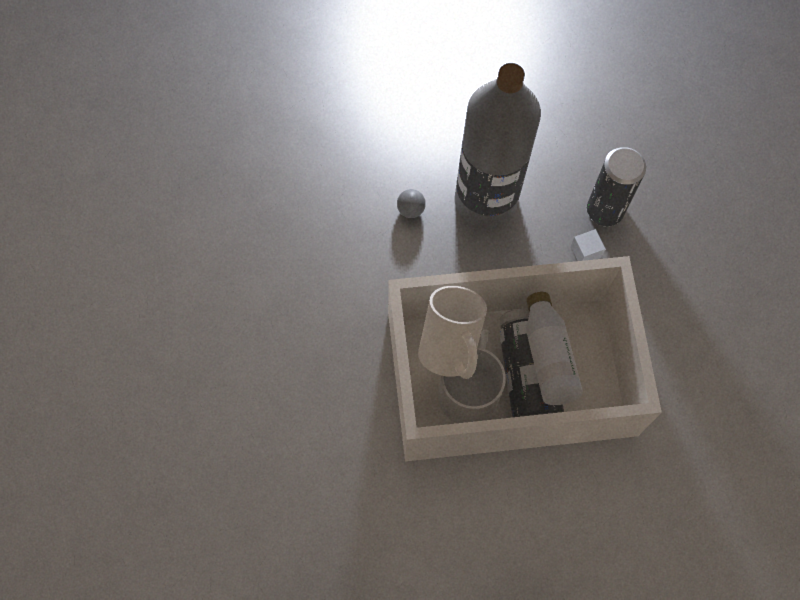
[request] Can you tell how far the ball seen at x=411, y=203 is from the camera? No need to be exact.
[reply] From the lens, the ball seen at x=411, y=203 is about 138 centimeters away.
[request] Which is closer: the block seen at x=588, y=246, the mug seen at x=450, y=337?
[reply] Between the mug seen at x=450, y=337 and the block seen at x=588, y=246, the nearer to the camera turns out to be the mug.
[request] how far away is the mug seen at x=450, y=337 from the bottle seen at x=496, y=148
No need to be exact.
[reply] From the bottle seen at x=496, y=148 to the mug seen at x=450, y=337 it is 23 centimeters.
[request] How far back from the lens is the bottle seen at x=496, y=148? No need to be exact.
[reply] The range from the camera to the bottle seen at x=496, y=148 is 121 centimeters.
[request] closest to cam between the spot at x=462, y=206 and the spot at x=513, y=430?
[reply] Between the spot at x=462, y=206 and the spot at x=513, y=430, the one more in the foreground is the spot at x=513, y=430.
